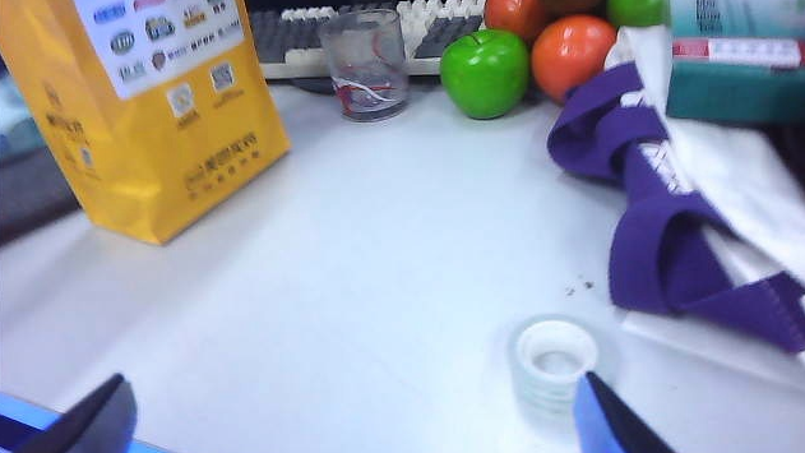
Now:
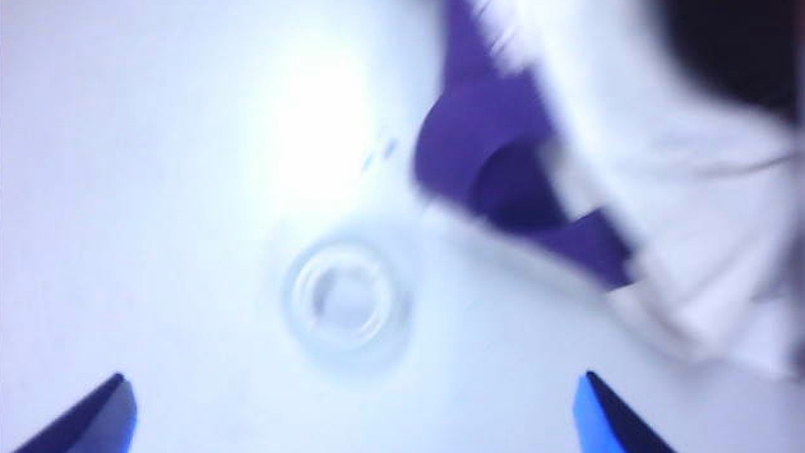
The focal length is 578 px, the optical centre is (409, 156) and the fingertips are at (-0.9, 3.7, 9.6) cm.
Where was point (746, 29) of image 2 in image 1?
out of view
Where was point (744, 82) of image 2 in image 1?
out of view
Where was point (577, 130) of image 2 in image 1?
[737, 221]
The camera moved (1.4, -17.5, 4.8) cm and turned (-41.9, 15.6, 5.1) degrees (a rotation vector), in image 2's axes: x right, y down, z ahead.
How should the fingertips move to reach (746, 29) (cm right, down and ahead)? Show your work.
Match in image 1: out of view, so can't triangulate
Depth by eye ~ 22.2 cm
Right of the camera = (x - centre x) * depth / focal length = (746 - 409) * 22.2 / 578 = 12.9 cm
Down from the camera = (y - centre y) * depth / focal length = (29 - 156) * 22.2 / 578 = -4.9 cm
Offset = (right, down, depth) - fingertips = (12.9, -4.9, 22.2) - (-0.9, 3.7, 9.6) = (13.8, -8.6, 12.6) cm
If I closed now, would that point be between the fingertips? no
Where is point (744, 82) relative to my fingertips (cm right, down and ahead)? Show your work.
Match in image 1: out of view, so can't triangulate
Depth by eye ~ 22.1 cm
Right of the camera = (x - centre x) * depth / focal length = (744 - 409) * 22.1 / 578 = 12.8 cm
Down from the camera = (y - centre y) * depth / focal length = (82 - 156) * 22.1 / 578 = -2.8 cm
Offset = (right, down, depth) - fingertips = (12.8, -2.8, 22.1) - (-0.9, 3.7, 9.6) = (13.7, -6.5, 12.5) cm
If I closed now, would that point be between the fingertips? no
